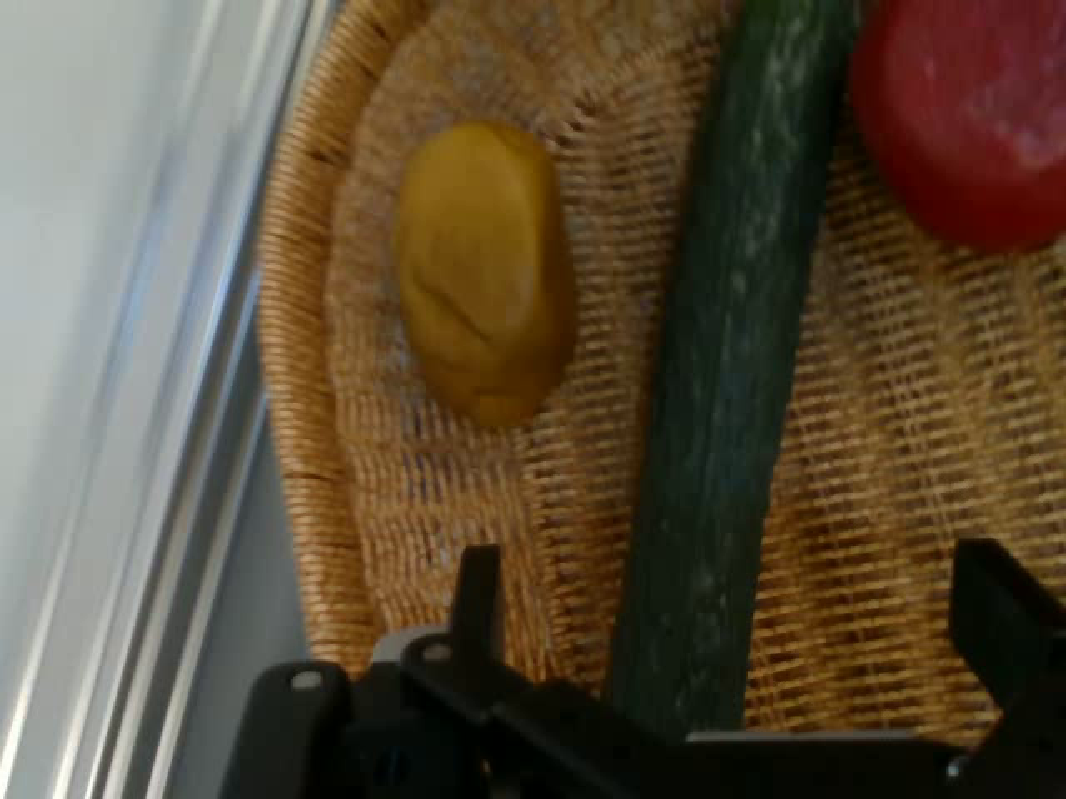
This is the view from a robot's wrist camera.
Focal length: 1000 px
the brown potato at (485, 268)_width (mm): 51
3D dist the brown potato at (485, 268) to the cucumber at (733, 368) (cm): 7.5
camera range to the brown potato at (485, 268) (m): 0.285
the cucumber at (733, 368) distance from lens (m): 0.269
